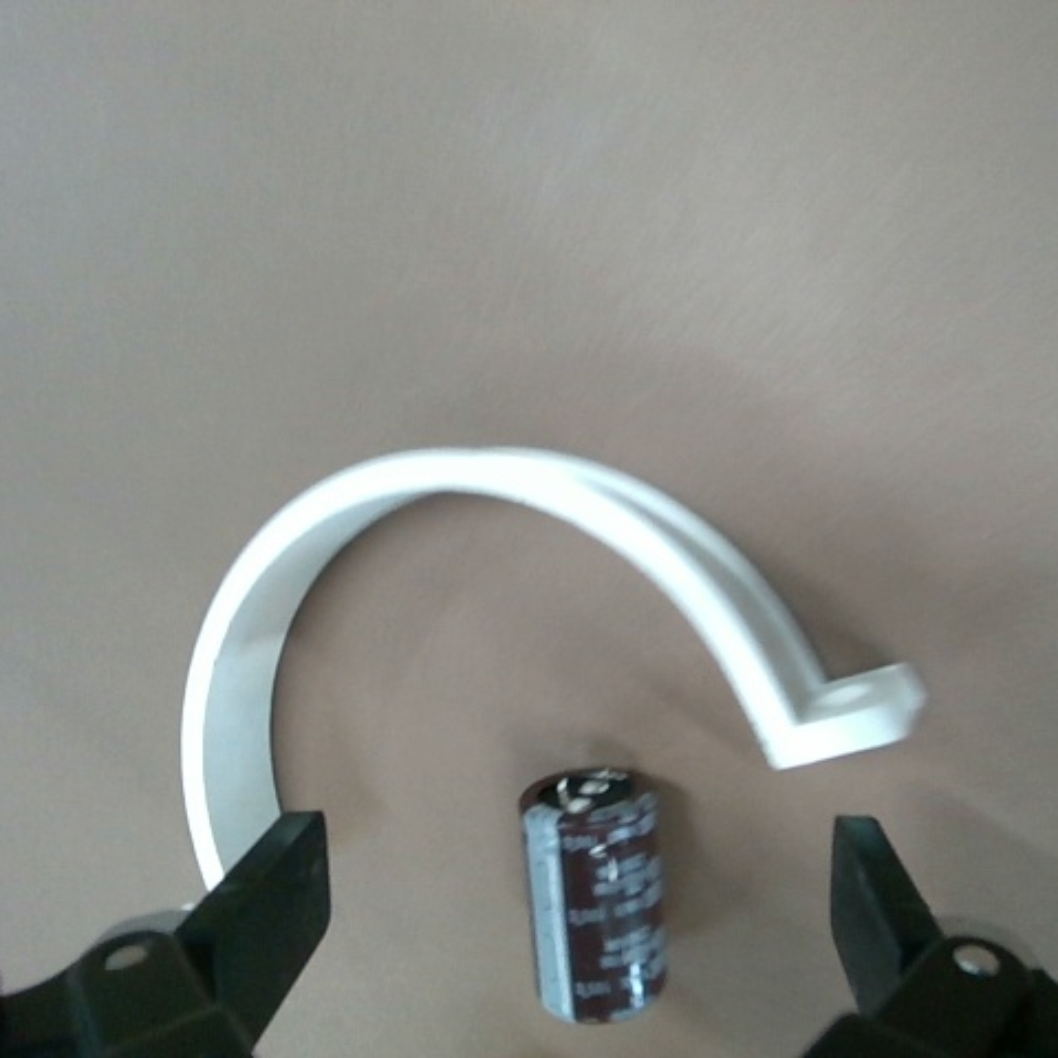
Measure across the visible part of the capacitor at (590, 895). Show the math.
True span ≈ 2.9 cm
Opposite edges: (530, 899), (662, 891)
Span in pixels = √((662 − 530)² + (899 − 891)²) = 132 px
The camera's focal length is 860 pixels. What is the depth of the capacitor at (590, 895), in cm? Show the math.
Distance = focal length × true span ÷ span in pixels = 860 × 2.9 ÷ 132 = 18.9 cm
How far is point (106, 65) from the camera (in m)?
0.226
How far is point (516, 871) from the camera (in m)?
0.215
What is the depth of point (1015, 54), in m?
0.157
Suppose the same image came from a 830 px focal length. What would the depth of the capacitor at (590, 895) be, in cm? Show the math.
Distance = focal length × true span ÷ span in pixels = 830 × 2.9 ÷ 132 = 18.2 cm
